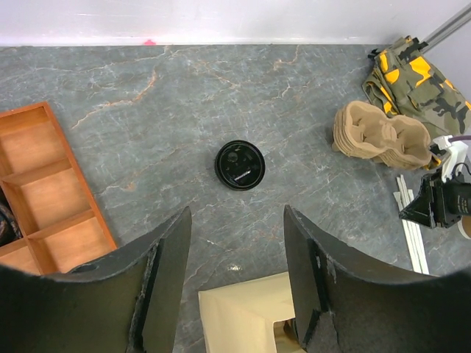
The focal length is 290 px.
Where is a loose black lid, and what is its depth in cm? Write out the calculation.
Position in the image: (239, 164)
Edges: (222, 147), (258, 184)
Size in the image = sqrt((258 - 222)^2 + (184 - 147)^2) = 52 px
Actual size ≈ 9.0 cm
Depth = focal length * actual size / size in the image = 290 * 9.0 / 52 = 50.2 cm
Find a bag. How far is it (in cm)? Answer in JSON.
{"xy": [250, 316], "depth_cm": 24.9}
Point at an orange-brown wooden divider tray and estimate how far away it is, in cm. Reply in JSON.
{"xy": [44, 191], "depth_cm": 41.9}
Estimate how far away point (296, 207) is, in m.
0.554
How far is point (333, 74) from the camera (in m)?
0.682
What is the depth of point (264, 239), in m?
0.514
